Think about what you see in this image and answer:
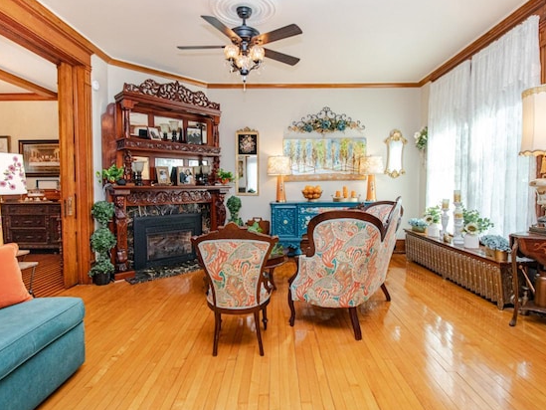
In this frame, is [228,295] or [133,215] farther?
[133,215]

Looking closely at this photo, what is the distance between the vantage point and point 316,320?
2.98 metres

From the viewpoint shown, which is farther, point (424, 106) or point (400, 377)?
point (424, 106)

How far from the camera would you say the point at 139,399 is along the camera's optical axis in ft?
6.30

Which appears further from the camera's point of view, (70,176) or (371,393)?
(70,176)

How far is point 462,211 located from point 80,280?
4977 mm

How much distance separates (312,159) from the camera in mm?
5726

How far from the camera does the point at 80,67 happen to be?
4036mm

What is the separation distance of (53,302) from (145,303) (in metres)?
1.44

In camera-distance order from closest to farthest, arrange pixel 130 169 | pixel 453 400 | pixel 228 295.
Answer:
pixel 453 400
pixel 228 295
pixel 130 169

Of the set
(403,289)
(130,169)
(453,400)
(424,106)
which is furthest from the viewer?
(424,106)

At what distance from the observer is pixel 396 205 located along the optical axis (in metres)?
2.92

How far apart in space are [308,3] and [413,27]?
138 cm

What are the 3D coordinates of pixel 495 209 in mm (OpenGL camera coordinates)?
(2595, -51, -3589)

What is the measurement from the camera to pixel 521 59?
3215mm

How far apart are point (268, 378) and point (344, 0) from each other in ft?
11.1

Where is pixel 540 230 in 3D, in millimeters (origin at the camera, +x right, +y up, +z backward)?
(2337, -221, -2682)

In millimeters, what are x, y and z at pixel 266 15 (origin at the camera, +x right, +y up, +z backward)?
(-71, 1950, -3232)

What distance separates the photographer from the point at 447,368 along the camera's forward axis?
2.14 metres

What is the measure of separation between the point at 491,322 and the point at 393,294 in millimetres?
1019

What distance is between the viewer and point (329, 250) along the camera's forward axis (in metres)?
2.58

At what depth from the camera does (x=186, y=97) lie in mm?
4949

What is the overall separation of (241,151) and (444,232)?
11.7ft
